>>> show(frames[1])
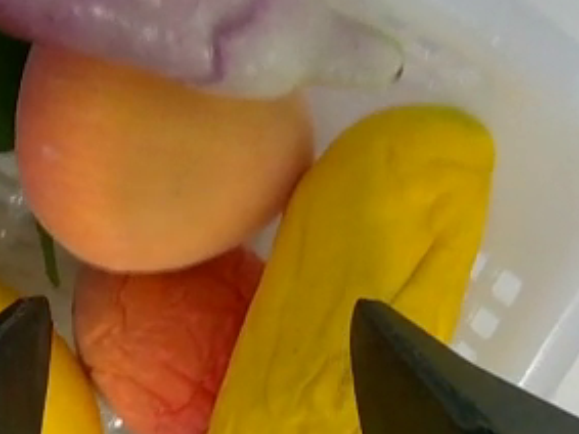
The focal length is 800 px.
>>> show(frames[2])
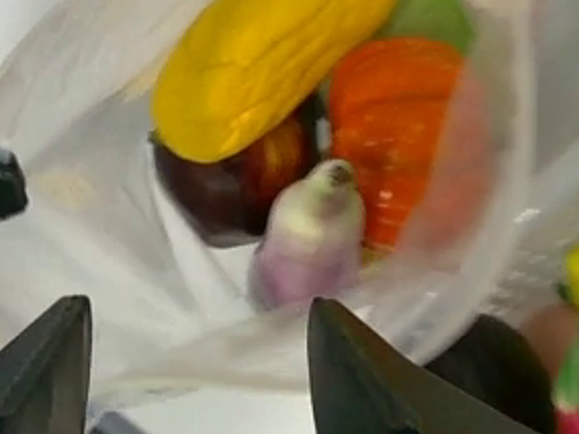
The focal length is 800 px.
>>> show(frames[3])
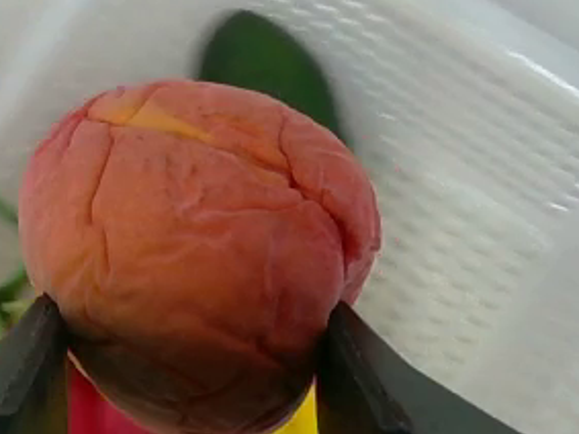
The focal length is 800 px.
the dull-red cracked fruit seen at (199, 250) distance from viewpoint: 12 centimeters
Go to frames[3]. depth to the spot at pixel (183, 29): 35 centimeters
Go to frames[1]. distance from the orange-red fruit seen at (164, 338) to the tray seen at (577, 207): 11 centimeters
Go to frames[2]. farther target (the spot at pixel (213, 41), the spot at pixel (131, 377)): The spot at pixel (213, 41)
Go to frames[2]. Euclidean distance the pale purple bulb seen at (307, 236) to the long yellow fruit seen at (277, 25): 8 centimeters
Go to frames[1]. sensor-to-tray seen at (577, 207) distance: 19 centimeters
